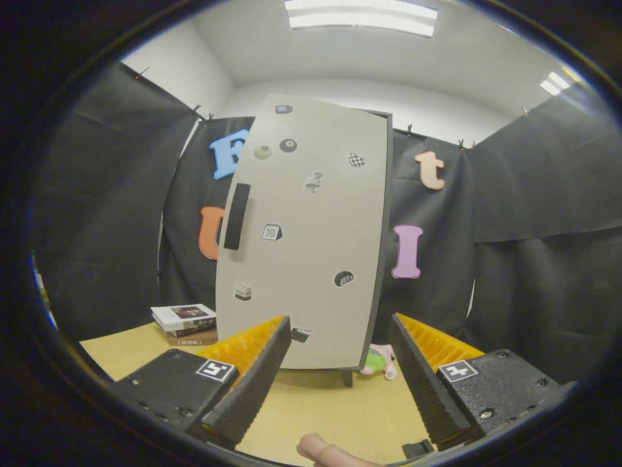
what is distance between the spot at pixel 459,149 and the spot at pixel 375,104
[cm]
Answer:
Approximately 69.8 centimetres.
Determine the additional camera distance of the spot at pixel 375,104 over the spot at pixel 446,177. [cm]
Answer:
17.4 centimetres.
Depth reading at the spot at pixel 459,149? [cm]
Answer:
Looks like 98.8 centimetres.
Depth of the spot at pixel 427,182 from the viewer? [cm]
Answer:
Maybe 100.4 centimetres.
